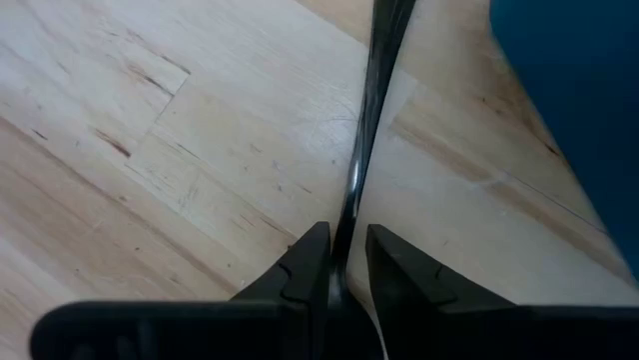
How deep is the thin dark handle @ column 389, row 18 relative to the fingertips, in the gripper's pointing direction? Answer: 3.5 cm
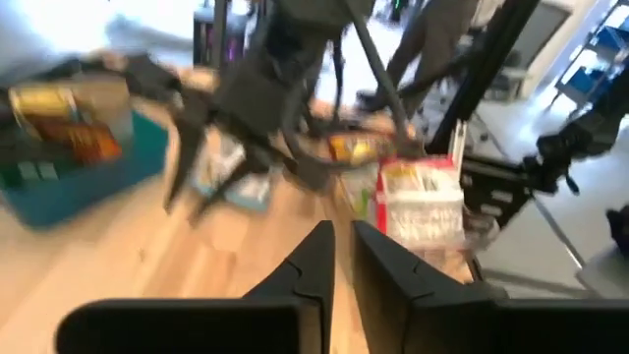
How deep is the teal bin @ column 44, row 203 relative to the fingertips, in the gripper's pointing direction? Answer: 20.1 cm
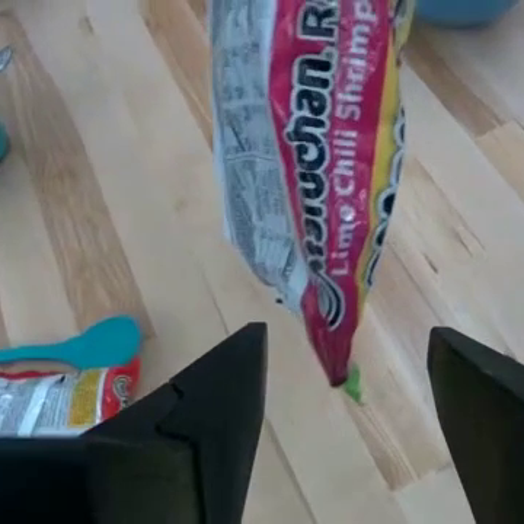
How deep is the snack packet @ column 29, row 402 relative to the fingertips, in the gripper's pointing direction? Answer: 12.0 cm
